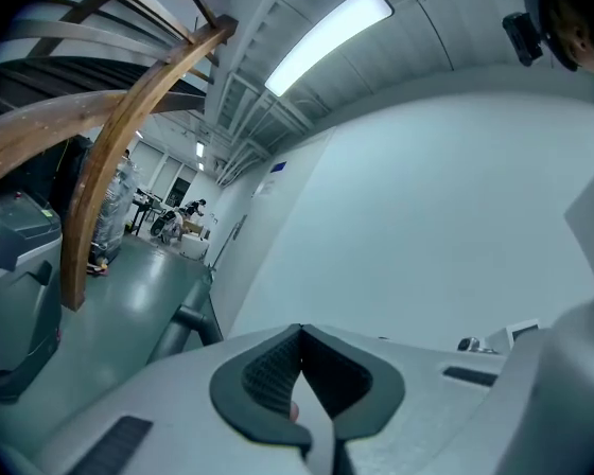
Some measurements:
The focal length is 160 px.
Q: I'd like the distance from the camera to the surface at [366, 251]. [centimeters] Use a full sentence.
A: The surface at [366, 251] is at a depth of 61.8 cm.
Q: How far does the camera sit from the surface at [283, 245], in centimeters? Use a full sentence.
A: In this image, the depth of the surface at [283, 245] is roughly 107.2 cm.
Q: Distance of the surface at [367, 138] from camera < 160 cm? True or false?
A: true
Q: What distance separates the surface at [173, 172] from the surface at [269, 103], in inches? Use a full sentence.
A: In the real scene, the surface at [173, 172] and the surface at [269, 103] are separated by 205.9 in, point to point.
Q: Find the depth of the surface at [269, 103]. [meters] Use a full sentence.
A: The surface at [269, 103] lies at roughly 1.551 m from the camera.
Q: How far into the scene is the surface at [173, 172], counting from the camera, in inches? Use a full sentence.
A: In camera coordinates, the surface at [173, 172] has a depth of 186.7 in.
